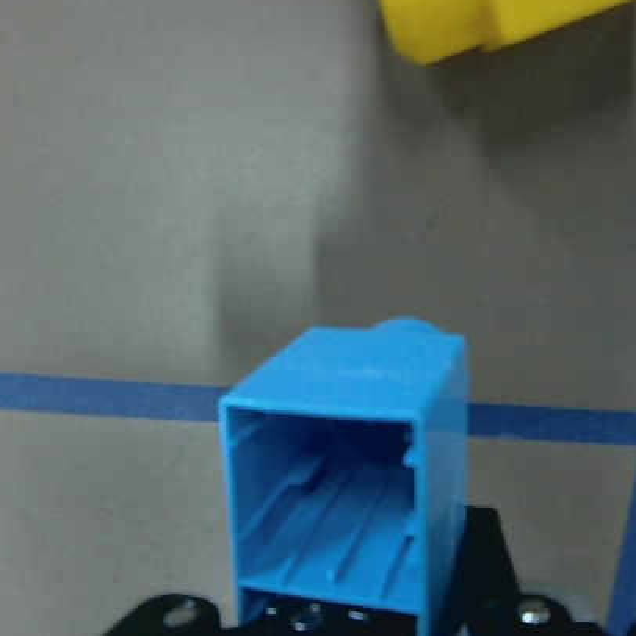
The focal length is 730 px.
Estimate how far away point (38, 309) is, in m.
0.18
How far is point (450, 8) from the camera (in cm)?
14.5
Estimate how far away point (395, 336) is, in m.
0.16
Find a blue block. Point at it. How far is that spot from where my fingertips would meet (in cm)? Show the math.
Where the fingertips would meet: at (449, 545), depth: about 16.0 cm
Blue block: at (345, 434), depth: about 15.8 cm
Forward = object depth - fingertip depth = 15.8 - 16.0 = -0.2 cm
Right of the fingertips: about -2.3 cm
Down from the fingertips: about -2.5 cm
Straight-line distance = sqrt(forward^2 + right^2 + down^2) = sqrt((-0.2)^2 + (-2.3)^2 + (-2.5)^2) = 3.4 cm
